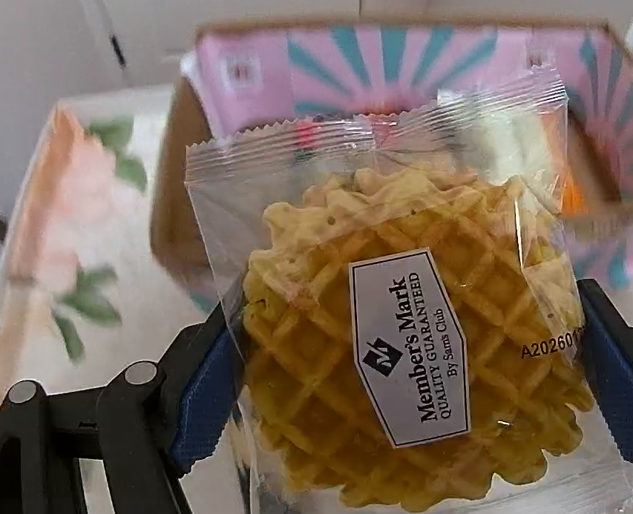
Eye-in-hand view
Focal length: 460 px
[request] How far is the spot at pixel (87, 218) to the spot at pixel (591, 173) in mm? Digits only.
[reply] 411
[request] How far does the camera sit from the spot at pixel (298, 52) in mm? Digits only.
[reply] 292
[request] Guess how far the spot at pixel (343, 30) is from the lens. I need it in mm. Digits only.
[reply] 278
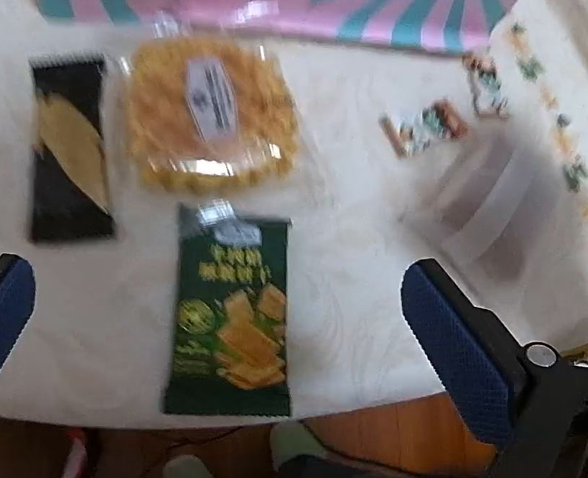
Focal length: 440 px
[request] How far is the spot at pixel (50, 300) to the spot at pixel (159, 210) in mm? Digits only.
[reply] 65
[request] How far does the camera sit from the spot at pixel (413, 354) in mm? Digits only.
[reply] 209
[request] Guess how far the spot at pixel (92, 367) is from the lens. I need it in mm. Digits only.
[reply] 167
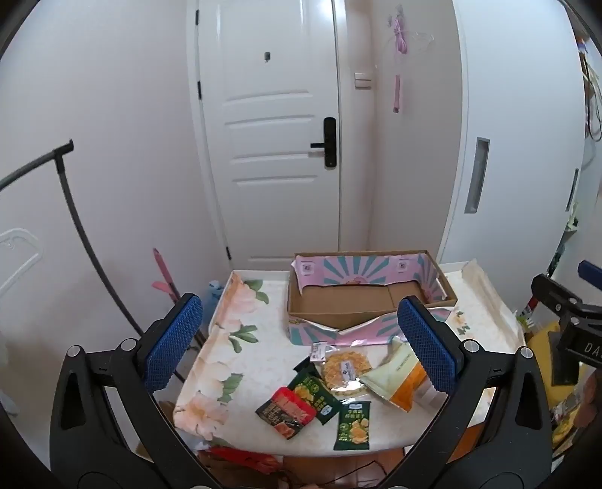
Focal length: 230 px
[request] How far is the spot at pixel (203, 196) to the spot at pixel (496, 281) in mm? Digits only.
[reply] 1516
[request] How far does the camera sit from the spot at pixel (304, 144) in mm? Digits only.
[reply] 1173
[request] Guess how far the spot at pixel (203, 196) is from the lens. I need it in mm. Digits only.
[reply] 1284
